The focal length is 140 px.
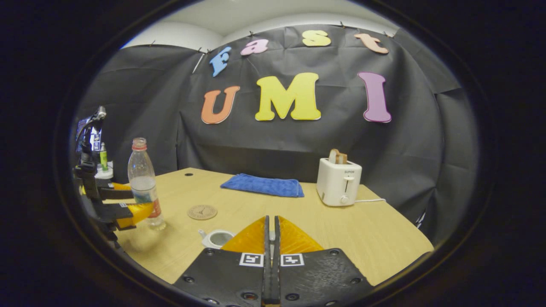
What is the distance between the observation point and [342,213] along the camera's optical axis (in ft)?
1.204

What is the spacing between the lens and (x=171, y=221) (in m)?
0.252

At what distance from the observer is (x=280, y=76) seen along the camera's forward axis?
65.3cm

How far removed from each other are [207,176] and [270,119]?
1.707 feet

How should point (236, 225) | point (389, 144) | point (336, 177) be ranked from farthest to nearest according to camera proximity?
point (389, 144)
point (336, 177)
point (236, 225)

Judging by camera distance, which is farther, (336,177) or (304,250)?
(336,177)

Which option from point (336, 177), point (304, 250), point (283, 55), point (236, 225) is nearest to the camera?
point (304, 250)

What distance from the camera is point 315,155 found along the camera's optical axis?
0.637 meters

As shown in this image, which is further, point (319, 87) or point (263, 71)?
point (263, 71)

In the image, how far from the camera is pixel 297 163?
26.71 inches

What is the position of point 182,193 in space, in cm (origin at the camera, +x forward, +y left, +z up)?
(45.2, 38.6, -17.1)

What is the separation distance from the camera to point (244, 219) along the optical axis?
343 millimetres

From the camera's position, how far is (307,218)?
35.7 centimetres

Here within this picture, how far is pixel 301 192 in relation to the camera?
0.557 m

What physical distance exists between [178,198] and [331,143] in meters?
0.711

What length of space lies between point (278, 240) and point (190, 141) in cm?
107.2

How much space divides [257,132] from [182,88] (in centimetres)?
91.4

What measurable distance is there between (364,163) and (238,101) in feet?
2.727

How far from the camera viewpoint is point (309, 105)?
2.023 feet

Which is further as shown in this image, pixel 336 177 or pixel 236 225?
pixel 336 177

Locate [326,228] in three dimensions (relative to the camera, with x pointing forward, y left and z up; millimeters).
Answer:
(300, -137, -216)

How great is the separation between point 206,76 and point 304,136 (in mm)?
1020

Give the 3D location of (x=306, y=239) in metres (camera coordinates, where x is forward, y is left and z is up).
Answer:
(0.090, -0.025, -0.076)
